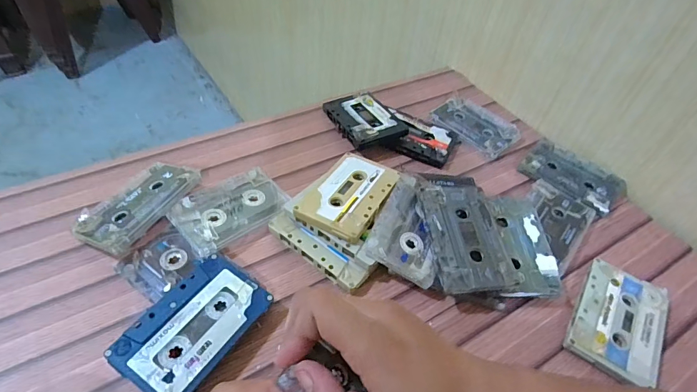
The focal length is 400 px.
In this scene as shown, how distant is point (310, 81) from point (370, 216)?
2.423 feet

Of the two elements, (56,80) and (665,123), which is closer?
(665,123)

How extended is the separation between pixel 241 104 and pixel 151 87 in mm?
465

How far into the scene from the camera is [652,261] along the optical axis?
381 mm

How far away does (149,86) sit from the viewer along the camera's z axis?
5.784 feet

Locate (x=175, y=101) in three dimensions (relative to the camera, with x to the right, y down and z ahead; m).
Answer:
(-0.729, -0.398, 1.688)

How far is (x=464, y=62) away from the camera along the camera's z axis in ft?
1.86

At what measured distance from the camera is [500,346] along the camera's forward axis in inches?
12.31

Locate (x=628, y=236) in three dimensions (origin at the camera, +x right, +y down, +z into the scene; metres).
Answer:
(0.279, 0.040, 0.400)

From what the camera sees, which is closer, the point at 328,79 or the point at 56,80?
the point at 328,79

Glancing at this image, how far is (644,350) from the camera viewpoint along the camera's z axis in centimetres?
31.0

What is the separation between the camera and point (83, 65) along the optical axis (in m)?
1.83

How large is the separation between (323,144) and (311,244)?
0.487 feet

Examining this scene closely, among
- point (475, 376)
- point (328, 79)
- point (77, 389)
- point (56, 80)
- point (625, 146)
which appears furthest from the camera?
point (56, 80)

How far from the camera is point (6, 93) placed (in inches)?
66.66

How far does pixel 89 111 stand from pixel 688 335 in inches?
74.16

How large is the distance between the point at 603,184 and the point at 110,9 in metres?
2.64

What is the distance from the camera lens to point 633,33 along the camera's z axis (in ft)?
1.26

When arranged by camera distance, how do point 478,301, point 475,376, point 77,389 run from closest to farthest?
1. point 475,376
2. point 77,389
3. point 478,301

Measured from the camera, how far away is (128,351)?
268 millimetres

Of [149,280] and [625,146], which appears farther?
[625,146]

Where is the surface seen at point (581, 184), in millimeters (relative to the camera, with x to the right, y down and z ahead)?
(251, -13, 432)

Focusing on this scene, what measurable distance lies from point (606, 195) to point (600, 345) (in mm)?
181
